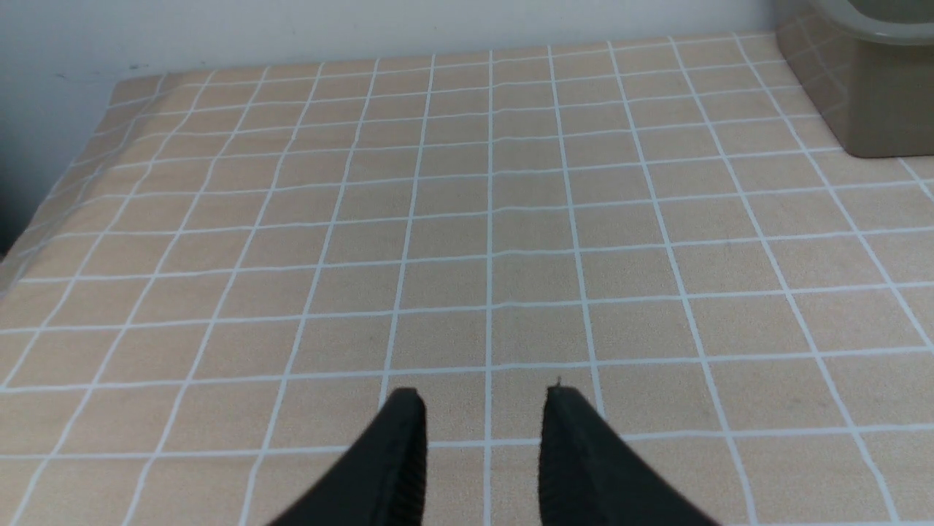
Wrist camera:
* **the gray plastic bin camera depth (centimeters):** 34.4
